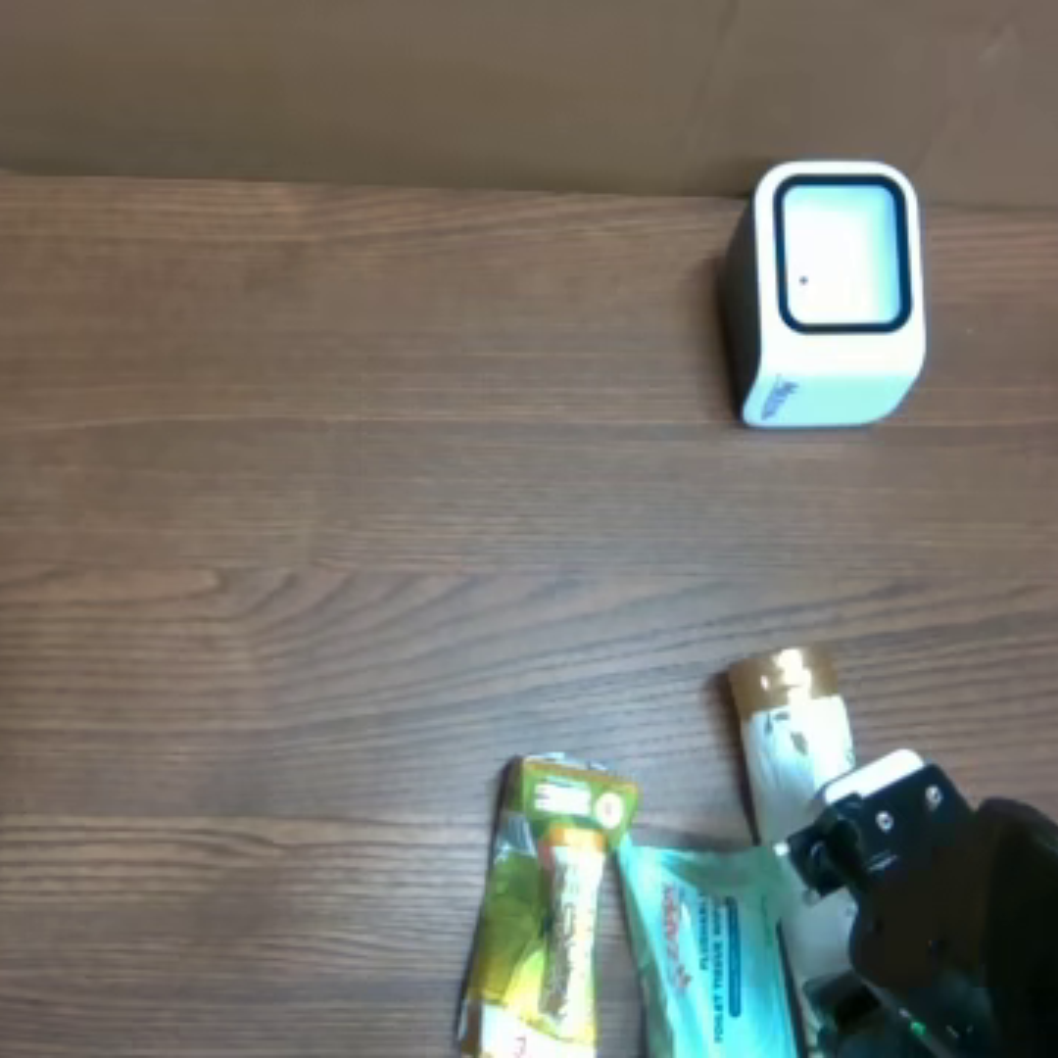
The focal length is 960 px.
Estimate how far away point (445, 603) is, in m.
0.49
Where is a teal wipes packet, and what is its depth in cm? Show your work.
Pixel: (700, 894)
Endpoints: (637, 953), (777, 943)
Size in the image = √((777 − 637)² + (953 − 943)²) = 140 px
True size ≈ 6.0 cm
Depth = focal length × true size ÷ size in the image = 960 × 6.0 ÷ 140 = 41.1 cm
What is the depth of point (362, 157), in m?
0.59
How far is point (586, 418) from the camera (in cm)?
53.8
